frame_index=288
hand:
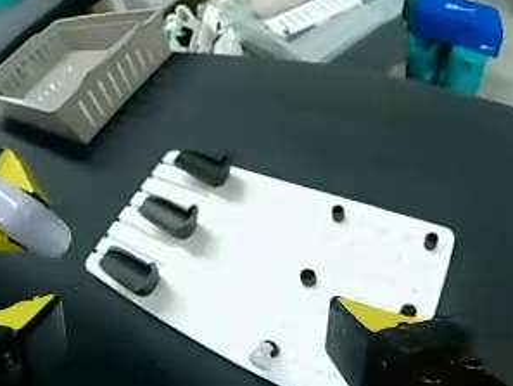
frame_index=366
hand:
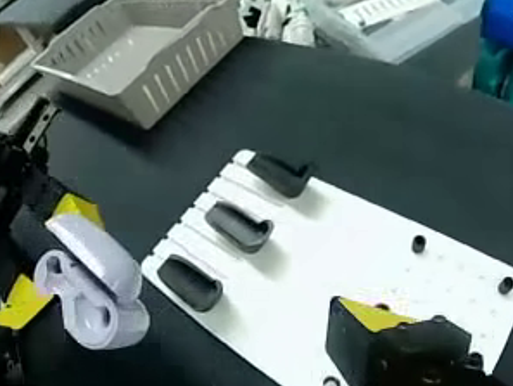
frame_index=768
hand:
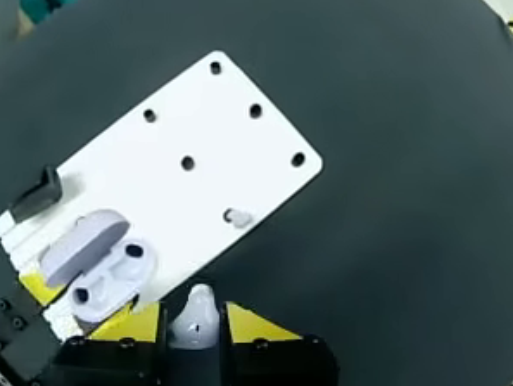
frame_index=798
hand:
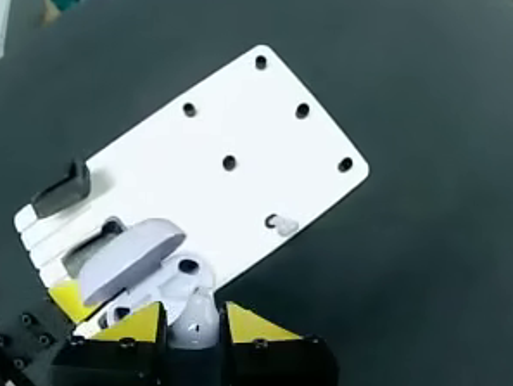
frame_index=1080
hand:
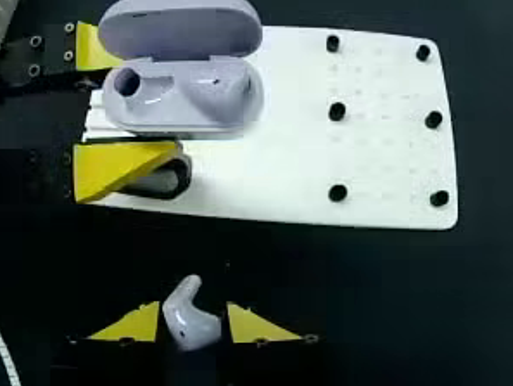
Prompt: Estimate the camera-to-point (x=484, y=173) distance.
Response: 263 mm.

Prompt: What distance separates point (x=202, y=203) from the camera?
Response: 259 mm.

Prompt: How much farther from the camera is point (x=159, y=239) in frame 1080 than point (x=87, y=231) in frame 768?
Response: 122 mm.

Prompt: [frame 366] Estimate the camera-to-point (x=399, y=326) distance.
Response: 82 mm.

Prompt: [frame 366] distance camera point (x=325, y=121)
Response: 377 mm.

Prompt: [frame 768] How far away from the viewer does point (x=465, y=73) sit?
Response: 383 mm.

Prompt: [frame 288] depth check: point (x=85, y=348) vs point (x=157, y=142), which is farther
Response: Point (x=157, y=142).

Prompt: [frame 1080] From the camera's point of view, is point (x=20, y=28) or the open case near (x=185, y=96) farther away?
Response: Point (x=20, y=28).

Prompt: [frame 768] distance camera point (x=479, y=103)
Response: 377 mm.

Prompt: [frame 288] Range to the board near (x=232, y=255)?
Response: 301 mm.

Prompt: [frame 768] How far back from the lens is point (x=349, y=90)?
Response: 363 mm.

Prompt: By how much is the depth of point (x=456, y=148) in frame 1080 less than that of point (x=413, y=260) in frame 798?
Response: 44 mm.

